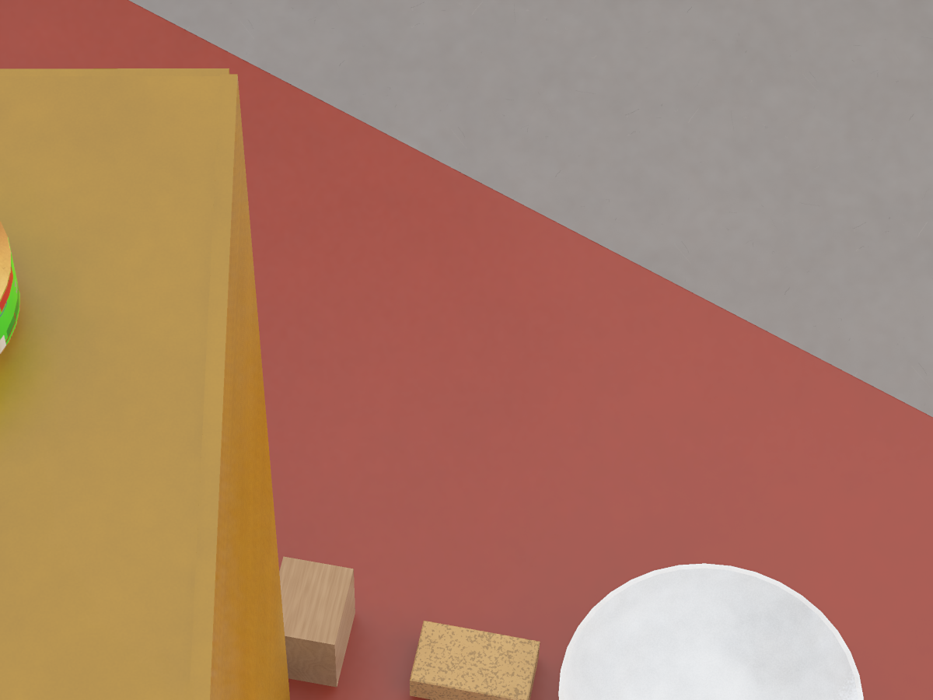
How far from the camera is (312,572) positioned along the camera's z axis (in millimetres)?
1529

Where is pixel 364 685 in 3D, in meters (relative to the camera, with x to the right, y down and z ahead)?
(-0.059, 0.194, 1.546)

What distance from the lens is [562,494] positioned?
1621 mm

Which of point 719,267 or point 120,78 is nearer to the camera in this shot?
point 120,78

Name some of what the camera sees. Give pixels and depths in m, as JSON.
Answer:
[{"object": "block", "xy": [316, 618], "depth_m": 1.512}]

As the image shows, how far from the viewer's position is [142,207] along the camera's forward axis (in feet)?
3.399

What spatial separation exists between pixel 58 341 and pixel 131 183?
78 mm

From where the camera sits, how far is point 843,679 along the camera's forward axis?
4.931 feet

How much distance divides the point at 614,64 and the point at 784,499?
1145 millimetres

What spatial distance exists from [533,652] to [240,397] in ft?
1.616

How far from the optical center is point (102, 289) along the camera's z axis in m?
1.013

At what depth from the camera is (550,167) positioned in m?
2.624

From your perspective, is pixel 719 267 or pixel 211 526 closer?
pixel 211 526

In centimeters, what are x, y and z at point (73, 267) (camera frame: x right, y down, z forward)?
(-15.0, -3.1, 101.9)

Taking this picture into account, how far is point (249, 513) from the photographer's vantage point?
1143 mm

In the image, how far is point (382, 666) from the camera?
1553 mm

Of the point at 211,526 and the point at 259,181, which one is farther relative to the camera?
the point at 259,181

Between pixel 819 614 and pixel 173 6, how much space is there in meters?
1.411
